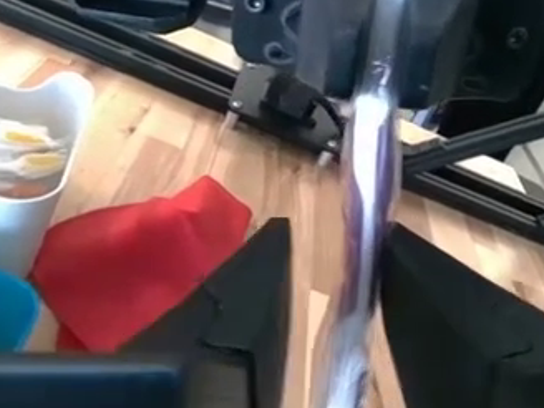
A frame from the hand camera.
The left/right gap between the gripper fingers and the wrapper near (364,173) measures 3mm to the right.
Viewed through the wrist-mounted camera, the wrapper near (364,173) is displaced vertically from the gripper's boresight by 23mm up.
